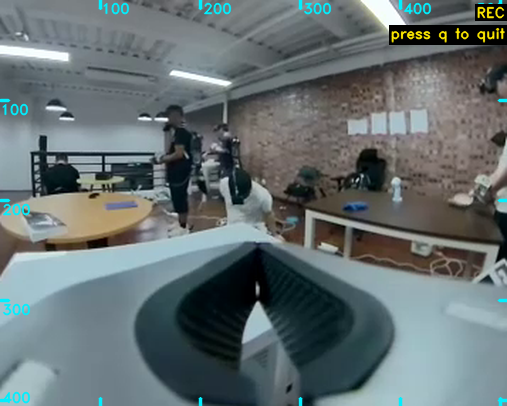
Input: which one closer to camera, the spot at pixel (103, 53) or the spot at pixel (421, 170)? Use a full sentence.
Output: Between the spot at pixel (421, 170) and the spot at pixel (103, 53), the nearer to the camera turns out to be the spot at pixel (421, 170).
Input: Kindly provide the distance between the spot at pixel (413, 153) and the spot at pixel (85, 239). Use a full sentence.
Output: The direct distance between the spot at pixel (413, 153) and the spot at pixel (85, 239) works out to 10.5 feet.
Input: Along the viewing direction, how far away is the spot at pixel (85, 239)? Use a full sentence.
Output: The estimated depth of the spot at pixel (85, 239) from the camera is 2.8 feet.
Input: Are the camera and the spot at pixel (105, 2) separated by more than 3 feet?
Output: yes
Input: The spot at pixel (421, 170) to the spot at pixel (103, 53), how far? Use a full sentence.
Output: A string stretched from the spot at pixel (421, 170) to the spot at pixel (103, 53) would measure 17.9 feet.
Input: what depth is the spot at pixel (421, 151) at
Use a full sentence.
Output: The z-distance from the camera to the spot at pixel (421, 151) is 7.3 feet.
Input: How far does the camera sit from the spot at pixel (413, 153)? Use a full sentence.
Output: Along the camera's viewing axis, the spot at pixel (413, 153) is 7.6 feet out.
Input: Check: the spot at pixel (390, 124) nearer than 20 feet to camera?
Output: yes
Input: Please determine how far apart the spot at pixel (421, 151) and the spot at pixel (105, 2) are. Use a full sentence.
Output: From the spot at pixel (421, 151) to the spot at pixel (105, 2) it is 13.9 feet.
